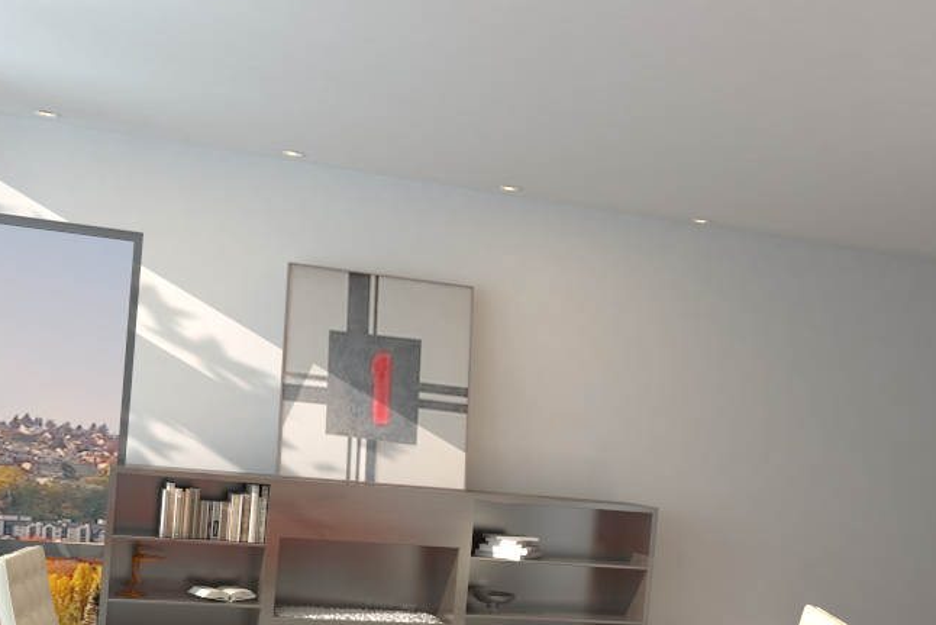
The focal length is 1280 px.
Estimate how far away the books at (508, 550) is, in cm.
826.4
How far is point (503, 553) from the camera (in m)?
8.25
